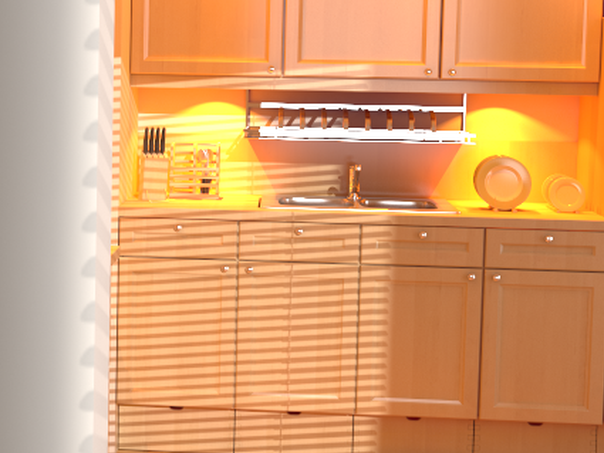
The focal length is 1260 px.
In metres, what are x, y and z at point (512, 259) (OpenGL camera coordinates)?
(0.76, -0.12, -4.72)

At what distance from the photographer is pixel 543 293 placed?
4750mm

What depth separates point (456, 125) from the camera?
5.26 meters

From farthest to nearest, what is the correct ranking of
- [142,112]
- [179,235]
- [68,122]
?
1. [142,112]
2. [179,235]
3. [68,122]

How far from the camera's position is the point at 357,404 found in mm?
4787

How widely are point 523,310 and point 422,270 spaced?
394 mm

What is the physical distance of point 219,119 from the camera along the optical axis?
5243 mm

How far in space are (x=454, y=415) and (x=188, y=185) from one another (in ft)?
4.43

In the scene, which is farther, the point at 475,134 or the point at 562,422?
the point at 475,134

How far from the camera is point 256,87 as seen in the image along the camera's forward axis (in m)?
4.93

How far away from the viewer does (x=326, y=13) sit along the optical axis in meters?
4.88

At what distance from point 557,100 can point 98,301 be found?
4.32 m

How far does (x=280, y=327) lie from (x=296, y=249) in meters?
0.30

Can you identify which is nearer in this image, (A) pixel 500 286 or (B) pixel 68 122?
(B) pixel 68 122

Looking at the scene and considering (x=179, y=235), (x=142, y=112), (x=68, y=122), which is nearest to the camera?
(x=68, y=122)

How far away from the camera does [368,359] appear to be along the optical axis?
15.6ft

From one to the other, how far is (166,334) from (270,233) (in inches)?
21.6

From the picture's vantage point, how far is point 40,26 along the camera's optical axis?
1102mm

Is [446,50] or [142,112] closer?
[446,50]

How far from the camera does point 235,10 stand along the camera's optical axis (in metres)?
4.87

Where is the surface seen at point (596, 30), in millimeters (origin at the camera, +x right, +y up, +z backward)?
(1105, 745, -4892)

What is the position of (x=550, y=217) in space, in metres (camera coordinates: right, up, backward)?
(0.90, 0.03, -4.74)

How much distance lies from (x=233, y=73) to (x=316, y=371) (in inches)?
46.7
